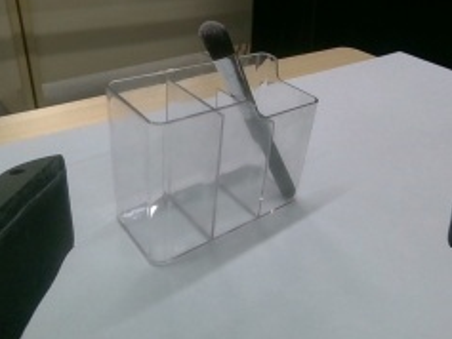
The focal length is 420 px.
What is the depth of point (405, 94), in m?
0.516
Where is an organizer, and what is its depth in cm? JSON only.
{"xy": [210, 164], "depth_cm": 23.8}
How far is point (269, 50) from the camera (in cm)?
151.7
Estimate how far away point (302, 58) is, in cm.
66.4
